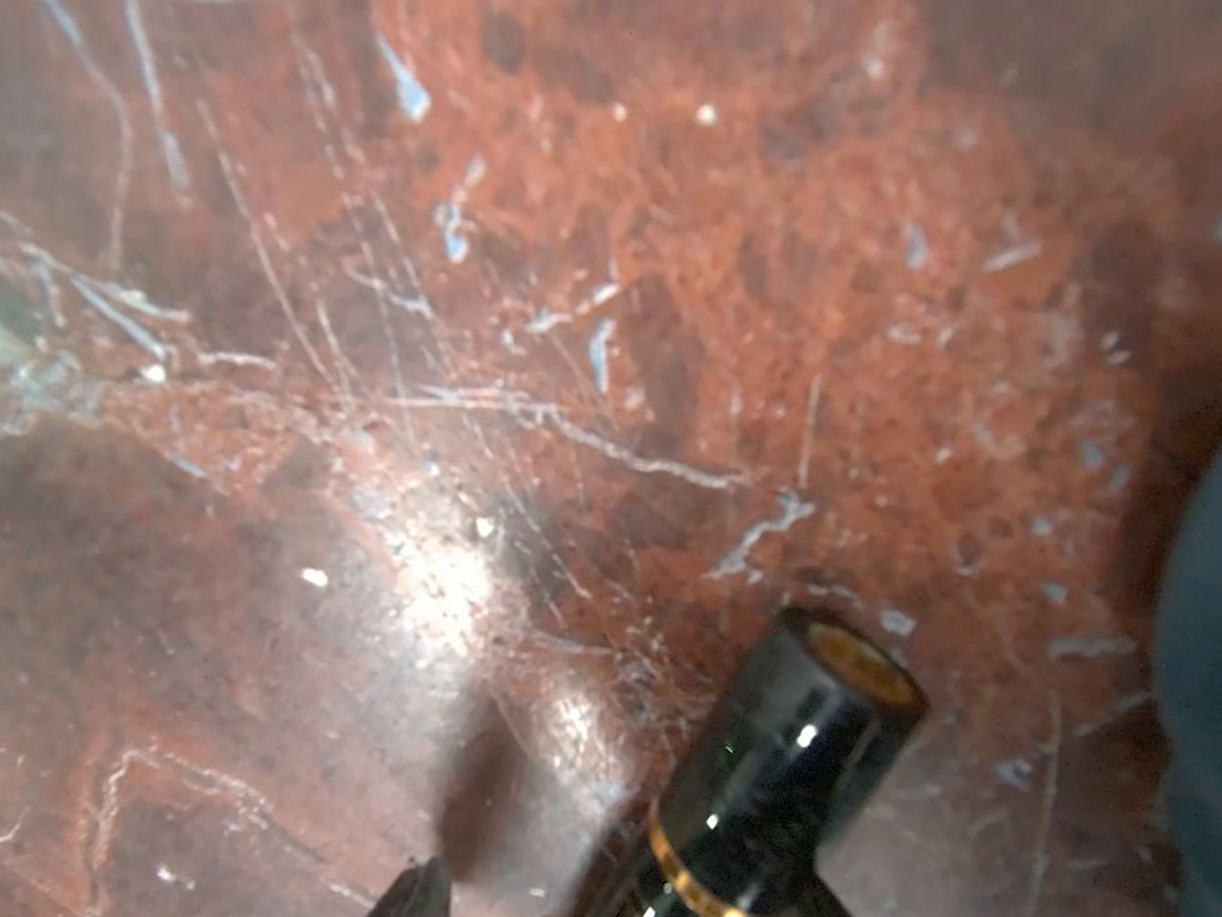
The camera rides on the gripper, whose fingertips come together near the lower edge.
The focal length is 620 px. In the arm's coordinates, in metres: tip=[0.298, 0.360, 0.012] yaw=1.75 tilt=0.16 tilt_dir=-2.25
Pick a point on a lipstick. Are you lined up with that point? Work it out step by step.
Lipstick: at (742, 825)
Where the gripper would land: (608, 892)
Offset right in the picture ≈ 0.017 m
Offset up in the picture ≈ 0.027 m
Picture right, in the arm's axes = (cos(yaw), sin(yaw)) = (cos(1.75), sin(1.75)) = (-0.178, 0.984)
Picture up, in the arm's axes = (-sin(yaw), cos(yaw)) = (-0.984, -0.178)
Move = offset right × picture right + offset up × picture up = 0.017 × (-0.178, 0.984) + 0.027 × (-0.984, -0.178) = (-0.030, 0.012) m
Target = tip + move = (0.298, 0.360) + (-0.030, 0.012) = (0.268, 0.372) m
Length of the move = √((-0.030)² + 0.012²) = 0.032 m
Lined up (within 0.02 m)? 0.032 ≥ 0.02, so no
